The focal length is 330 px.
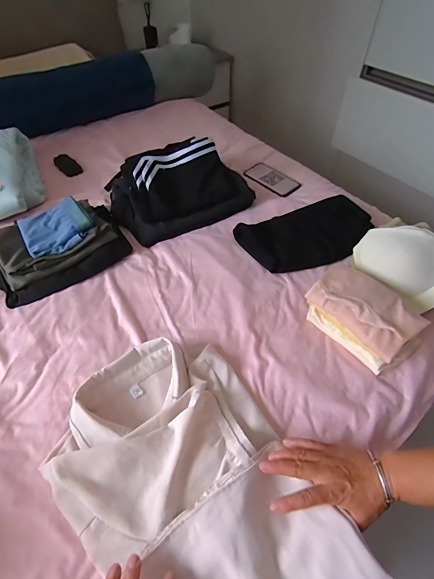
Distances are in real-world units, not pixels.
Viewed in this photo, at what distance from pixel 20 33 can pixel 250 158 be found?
3.727 feet

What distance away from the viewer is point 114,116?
4.166ft

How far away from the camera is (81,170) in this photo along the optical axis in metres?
1.01

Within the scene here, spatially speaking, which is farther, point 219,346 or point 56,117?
point 56,117

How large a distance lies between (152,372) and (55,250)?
351 millimetres

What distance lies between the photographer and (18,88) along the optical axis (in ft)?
3.68

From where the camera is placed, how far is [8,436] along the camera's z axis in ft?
1.66

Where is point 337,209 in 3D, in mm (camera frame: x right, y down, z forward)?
(284, -188, 790)

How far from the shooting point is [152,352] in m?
0.59

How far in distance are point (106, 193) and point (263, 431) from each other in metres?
0.73

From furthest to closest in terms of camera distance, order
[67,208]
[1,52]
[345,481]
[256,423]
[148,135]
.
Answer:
[1,52] > [148,135] > [67,208] > [256,423] > [345,481]

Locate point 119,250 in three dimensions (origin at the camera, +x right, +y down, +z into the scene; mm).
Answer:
(-220, -88, 755)

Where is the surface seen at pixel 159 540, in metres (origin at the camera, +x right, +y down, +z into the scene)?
(-0.070, 0.306, 0.407)

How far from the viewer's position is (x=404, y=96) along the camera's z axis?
1.19 metres

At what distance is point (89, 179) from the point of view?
980mm

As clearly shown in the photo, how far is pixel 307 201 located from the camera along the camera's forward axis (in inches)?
34.42

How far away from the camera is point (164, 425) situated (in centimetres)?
49.7

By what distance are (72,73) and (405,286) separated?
1.27 metres

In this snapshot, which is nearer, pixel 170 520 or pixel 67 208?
pixel 170 520

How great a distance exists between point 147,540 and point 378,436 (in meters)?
0.36

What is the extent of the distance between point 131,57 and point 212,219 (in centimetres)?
82.0

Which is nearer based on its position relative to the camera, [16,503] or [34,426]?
[16,503]

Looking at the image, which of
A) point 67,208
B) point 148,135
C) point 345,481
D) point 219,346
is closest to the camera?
point 345,481
